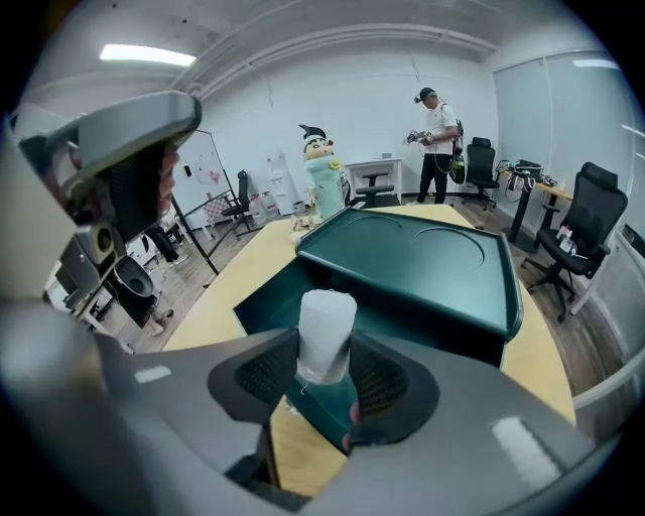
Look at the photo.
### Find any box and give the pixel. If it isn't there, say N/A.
column 424, row 267

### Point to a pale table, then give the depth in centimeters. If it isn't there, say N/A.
column 217, row 296, 26.1 centimeters

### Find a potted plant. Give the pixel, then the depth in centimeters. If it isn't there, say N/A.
N/A

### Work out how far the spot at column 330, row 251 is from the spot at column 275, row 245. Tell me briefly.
Roughly 23.6 centimeters.

